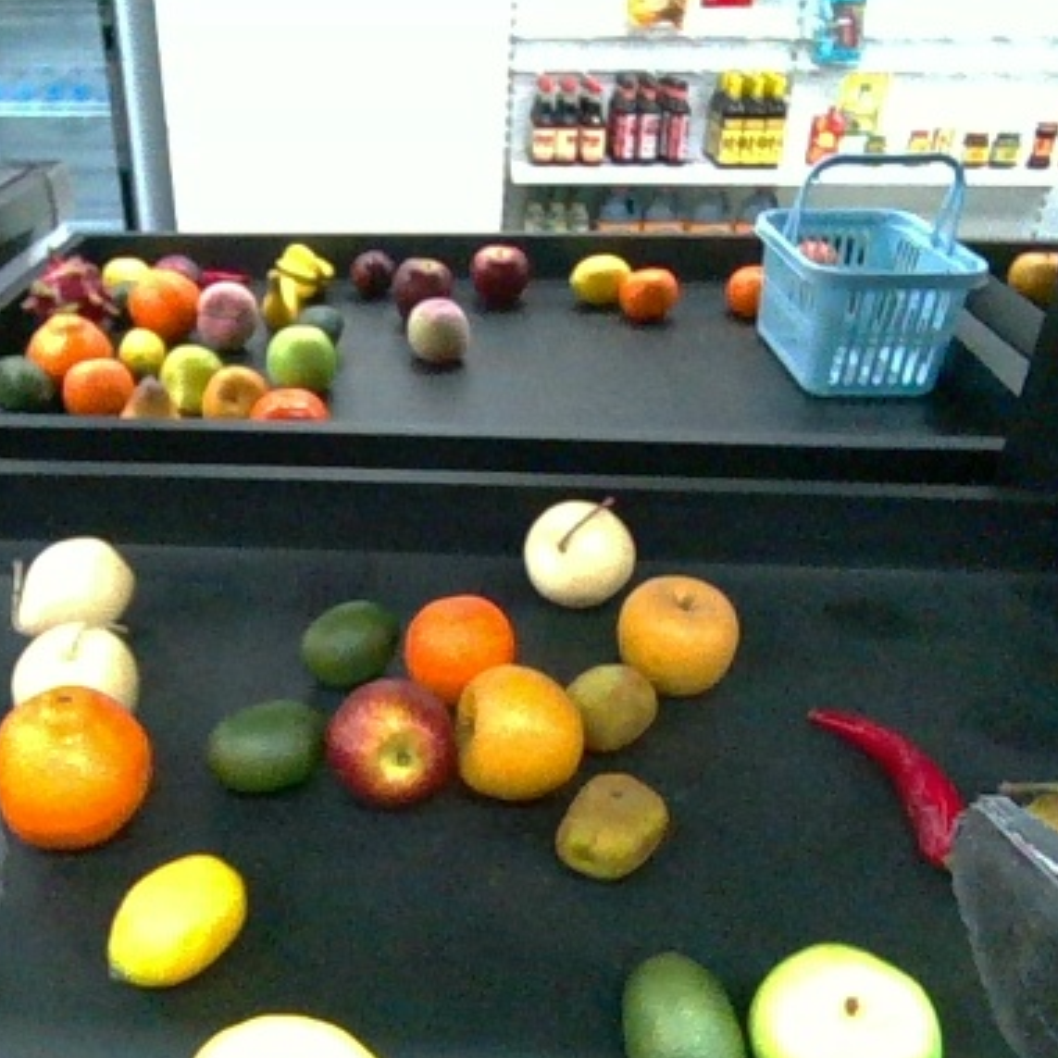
Query: Find the true width of the red apple @ column 392, row 748.
a) 3.3 centimeters
b) 2.1 centimeters
c) 8.1 centimeters
d) 5.2 centimeters
Result: c
Query: Which one is closer up, the green apple @ column 842, row 1031 or the red apple @ column 392, row 748?
a) the red apple
b) the green apple
Result: b
